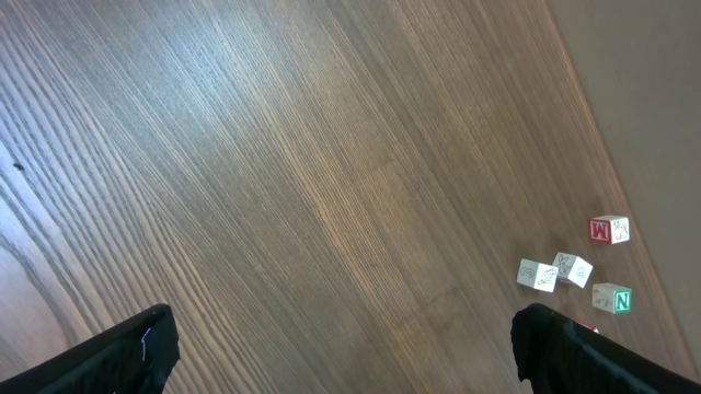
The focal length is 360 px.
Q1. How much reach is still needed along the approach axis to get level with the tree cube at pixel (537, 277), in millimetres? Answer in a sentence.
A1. Depth-wise, along the approach, the tree cube at pixel (537, 277) lies in front of the fingers by 256 millimetres.

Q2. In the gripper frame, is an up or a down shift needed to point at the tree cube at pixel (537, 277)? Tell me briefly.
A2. Shift down.

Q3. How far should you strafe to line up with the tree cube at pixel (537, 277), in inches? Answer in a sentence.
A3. I need to move sideways to line up with the tree cube at pixel (537, 277), and the move is 8.4 inches right.

